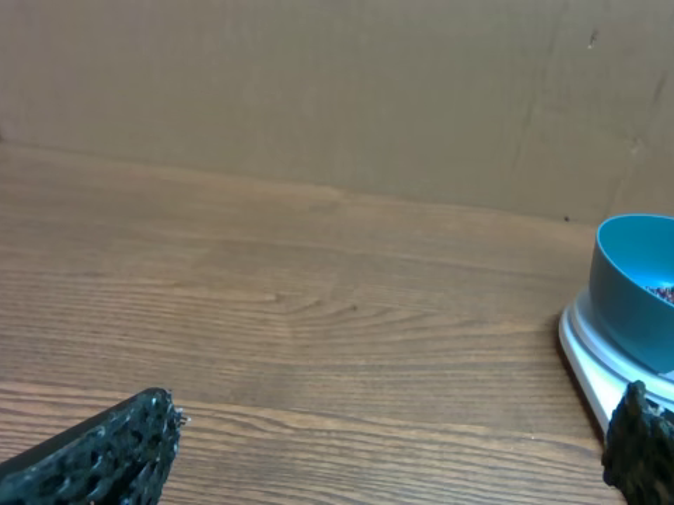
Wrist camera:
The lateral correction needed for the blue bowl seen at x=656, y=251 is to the right.
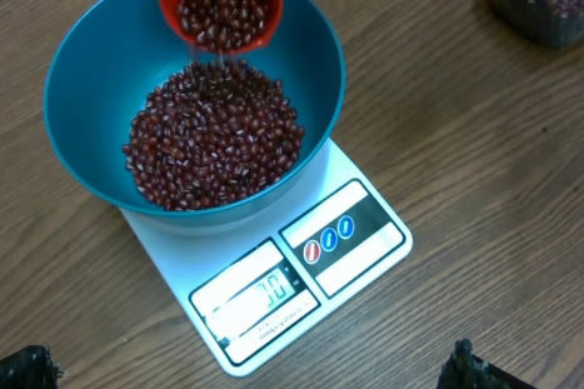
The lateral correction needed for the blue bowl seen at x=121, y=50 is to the left.
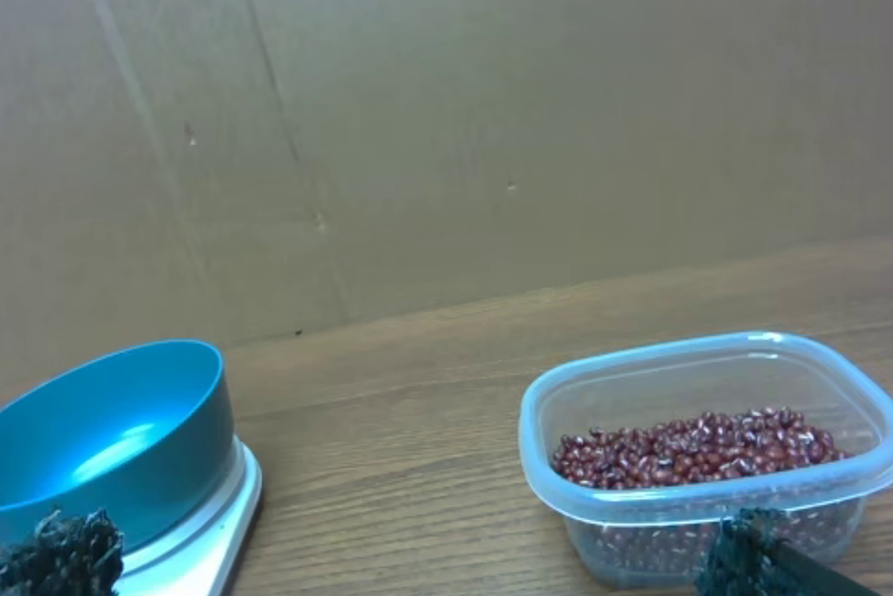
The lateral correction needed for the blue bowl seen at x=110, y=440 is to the left.
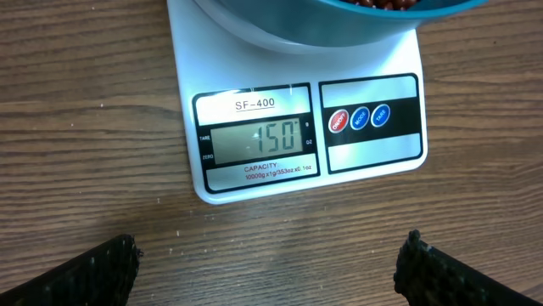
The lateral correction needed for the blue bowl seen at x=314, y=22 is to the right.
